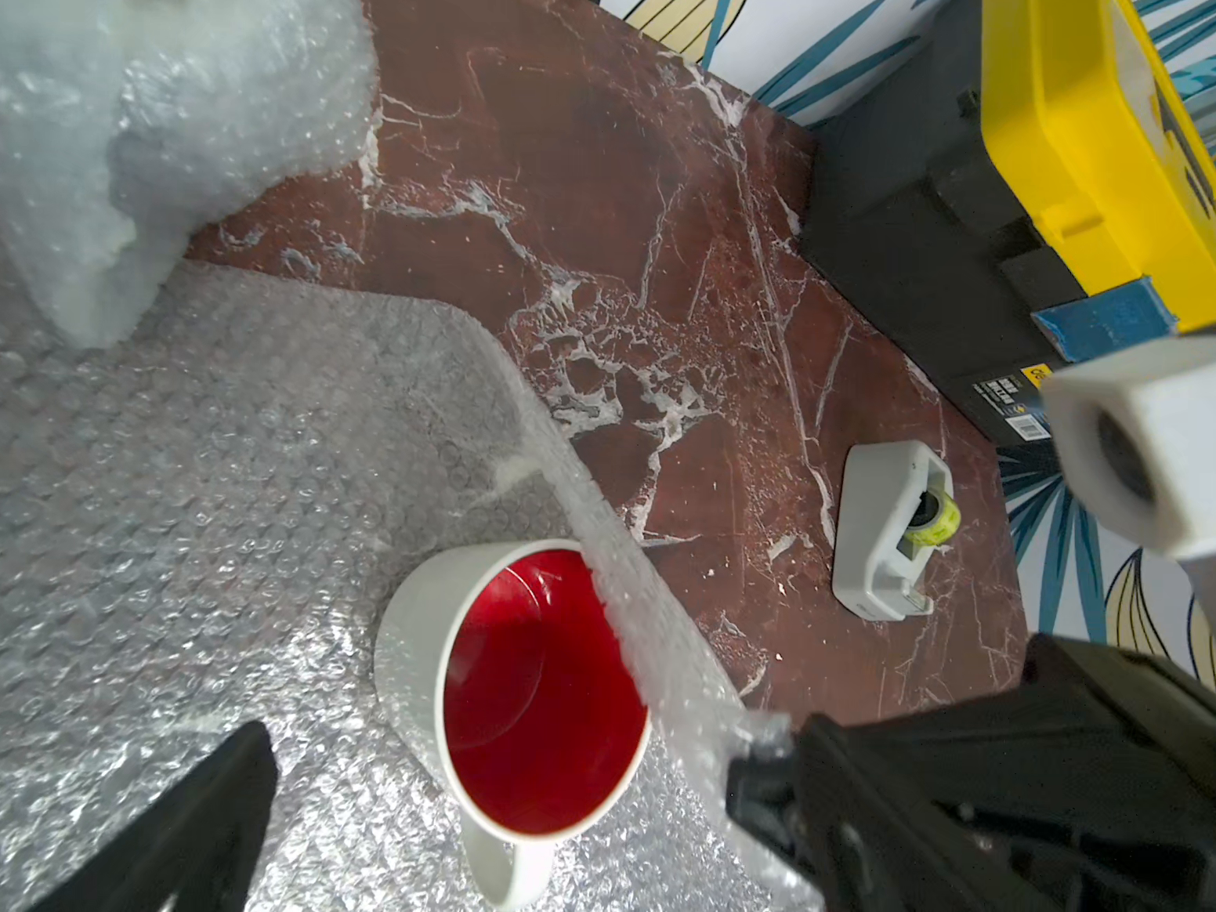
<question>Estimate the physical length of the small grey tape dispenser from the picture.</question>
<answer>11.9 cm</answer>
